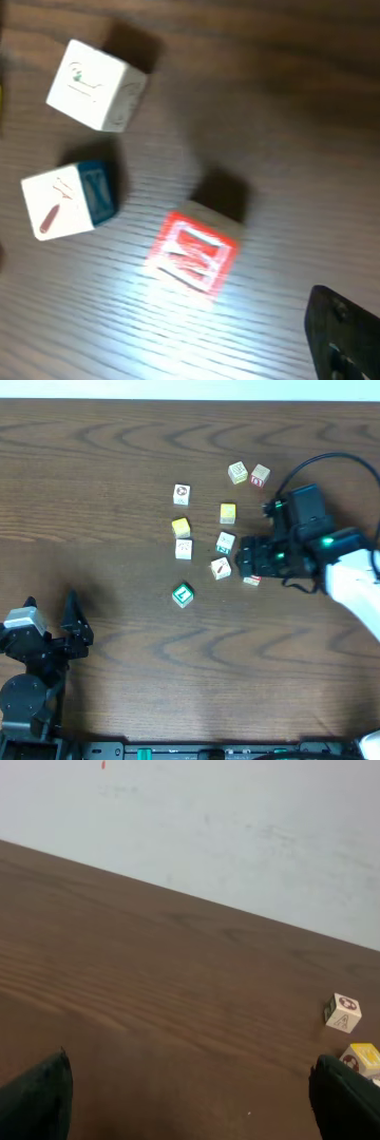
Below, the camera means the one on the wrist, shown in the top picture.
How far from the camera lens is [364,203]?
0.164 metres

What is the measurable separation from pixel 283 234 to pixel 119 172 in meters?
0.083

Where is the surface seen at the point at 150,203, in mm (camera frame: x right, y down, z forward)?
(-20, 7, 182)

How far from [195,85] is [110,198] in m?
0.068

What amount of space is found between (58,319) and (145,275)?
0.061m

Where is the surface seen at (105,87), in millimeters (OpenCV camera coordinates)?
(-35, -42, 147)

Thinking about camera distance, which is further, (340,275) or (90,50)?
(340,275)

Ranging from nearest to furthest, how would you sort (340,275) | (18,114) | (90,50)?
1. (90,50)
2. (340,275)
3. (18,114)

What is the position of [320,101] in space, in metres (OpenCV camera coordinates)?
(0.054, -0.037, 0.162)

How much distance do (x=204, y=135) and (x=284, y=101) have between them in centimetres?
3.7

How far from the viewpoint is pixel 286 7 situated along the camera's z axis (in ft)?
0.523

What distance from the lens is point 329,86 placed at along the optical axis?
16.0 cm

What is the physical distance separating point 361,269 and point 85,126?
14.3 centimetres

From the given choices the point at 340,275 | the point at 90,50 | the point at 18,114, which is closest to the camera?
the point at 90,50

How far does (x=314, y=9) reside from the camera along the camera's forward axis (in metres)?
0.158

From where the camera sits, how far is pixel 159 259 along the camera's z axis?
15.3 cm

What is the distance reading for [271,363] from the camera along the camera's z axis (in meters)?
0.180

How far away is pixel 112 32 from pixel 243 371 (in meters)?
0.176

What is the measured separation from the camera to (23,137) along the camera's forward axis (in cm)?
19.2

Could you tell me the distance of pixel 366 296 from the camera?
168mm

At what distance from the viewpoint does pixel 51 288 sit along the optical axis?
20.0 cm

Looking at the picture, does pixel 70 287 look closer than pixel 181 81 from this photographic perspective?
No

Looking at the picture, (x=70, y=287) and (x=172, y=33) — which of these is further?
(x=70, y=287)
